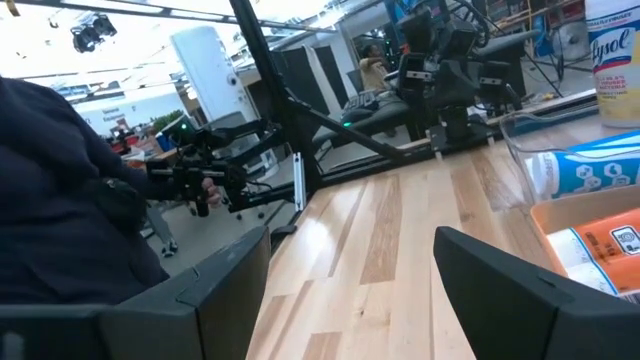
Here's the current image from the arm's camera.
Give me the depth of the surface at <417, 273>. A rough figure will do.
about 39 cm
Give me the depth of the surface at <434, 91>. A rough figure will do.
about 63 cm
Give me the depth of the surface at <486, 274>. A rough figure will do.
about 8 cm
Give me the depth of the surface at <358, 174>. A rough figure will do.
about 81 cm
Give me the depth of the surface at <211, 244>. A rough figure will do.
about 342 cm
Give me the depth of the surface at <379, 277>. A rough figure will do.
about 42 cm
